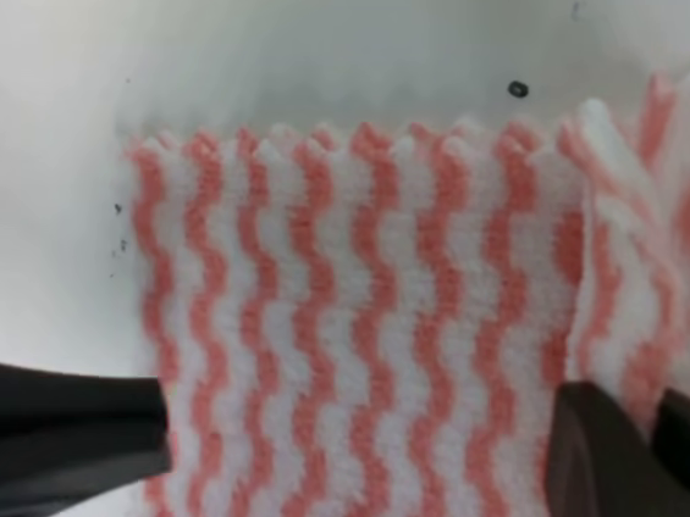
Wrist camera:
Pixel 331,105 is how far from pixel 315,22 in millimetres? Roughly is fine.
18 mm
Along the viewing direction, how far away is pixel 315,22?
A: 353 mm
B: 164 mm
B
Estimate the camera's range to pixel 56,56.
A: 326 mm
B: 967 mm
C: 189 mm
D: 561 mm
C
